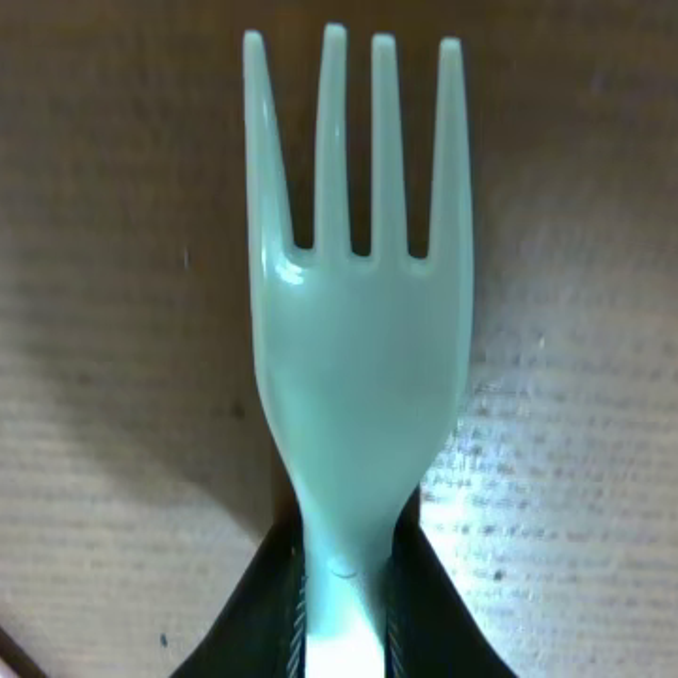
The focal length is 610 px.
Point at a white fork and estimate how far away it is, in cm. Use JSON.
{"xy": [362, 319], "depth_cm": 7.0}
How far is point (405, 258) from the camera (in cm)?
6.8
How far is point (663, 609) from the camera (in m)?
0.10
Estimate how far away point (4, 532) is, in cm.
9.4
